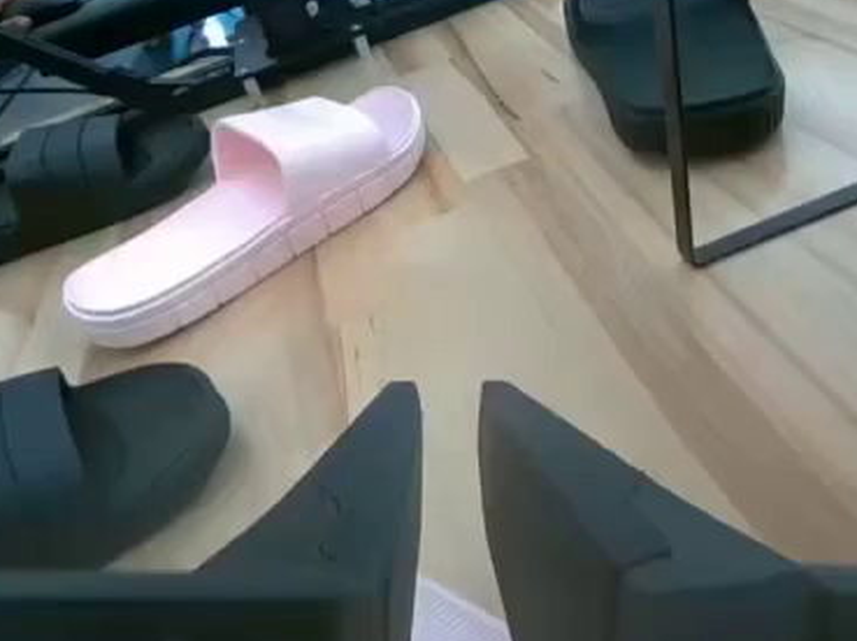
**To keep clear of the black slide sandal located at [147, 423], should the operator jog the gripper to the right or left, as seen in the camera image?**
right

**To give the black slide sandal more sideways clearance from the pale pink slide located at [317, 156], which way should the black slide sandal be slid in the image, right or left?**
left

